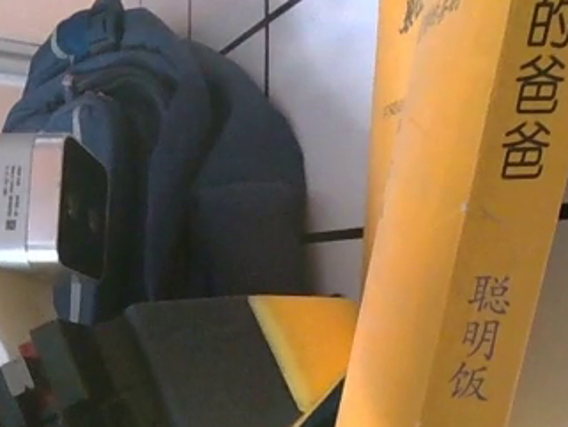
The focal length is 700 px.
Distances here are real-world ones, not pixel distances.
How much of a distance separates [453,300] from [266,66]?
0.815 feet

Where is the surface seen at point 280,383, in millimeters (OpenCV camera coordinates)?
(-1, 46, 187)

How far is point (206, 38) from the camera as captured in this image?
396 millimetres

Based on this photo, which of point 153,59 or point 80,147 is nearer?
point 80,147

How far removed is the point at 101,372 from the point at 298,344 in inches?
2.15

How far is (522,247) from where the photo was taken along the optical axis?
0.09m

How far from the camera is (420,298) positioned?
99 millimetres

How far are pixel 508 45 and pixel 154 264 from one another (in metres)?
0.21

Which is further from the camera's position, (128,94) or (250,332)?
(128,94)

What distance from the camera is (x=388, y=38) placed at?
0.691 ft

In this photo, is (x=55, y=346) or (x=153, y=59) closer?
(x=55, y=346)

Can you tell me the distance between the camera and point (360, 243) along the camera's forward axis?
9.87 inches

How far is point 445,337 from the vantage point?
9.3 cm

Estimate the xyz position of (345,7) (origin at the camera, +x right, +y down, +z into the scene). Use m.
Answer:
(0.023, -0.075, 0.267)

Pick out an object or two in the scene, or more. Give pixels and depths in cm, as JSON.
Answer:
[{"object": "yellow book", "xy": [475, 217], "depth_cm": 9.1}]

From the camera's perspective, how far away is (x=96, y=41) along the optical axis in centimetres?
43.7

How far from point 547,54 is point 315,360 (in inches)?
4.79

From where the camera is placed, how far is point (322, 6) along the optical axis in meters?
0.28
